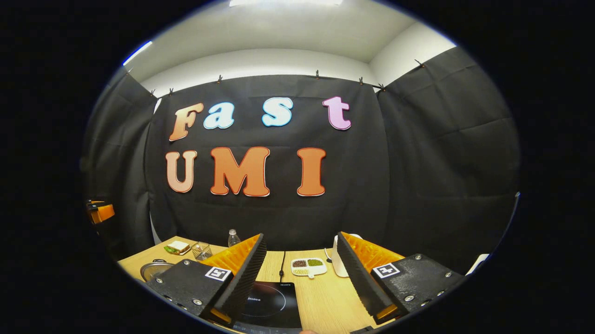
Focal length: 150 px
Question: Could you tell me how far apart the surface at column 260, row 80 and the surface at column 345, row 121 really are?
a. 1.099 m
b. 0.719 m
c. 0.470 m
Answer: b.

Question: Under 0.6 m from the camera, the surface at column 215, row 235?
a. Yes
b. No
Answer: b.

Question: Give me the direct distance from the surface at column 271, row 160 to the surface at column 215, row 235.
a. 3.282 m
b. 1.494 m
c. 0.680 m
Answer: c.

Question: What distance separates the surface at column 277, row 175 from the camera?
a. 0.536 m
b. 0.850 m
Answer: b.

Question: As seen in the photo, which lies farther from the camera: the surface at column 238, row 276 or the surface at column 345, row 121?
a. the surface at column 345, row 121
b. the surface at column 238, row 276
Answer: a.

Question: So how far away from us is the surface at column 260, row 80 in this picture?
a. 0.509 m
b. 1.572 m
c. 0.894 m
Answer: c.

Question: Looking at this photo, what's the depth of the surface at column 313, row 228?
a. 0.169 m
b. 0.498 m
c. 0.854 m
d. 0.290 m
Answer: c.

